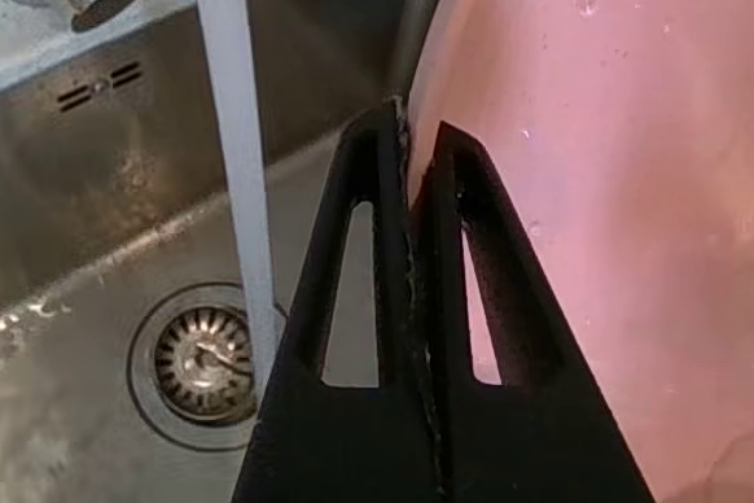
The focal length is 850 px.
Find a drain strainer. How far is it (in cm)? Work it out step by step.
Position in the image: (191, 346)
Edges: (182, 291), (196, 448)
Size in the image = sqrt((196 - 182)^2 + (448 - 291)^2) = 158 px
Real size: about 11.3 cm
Distance from the camera = focal length * real size / size in the image = 850 * 11.3 / 158 = 60.8 cm
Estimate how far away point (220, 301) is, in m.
0.63
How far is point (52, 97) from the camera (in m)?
0.47
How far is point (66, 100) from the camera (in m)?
0.47
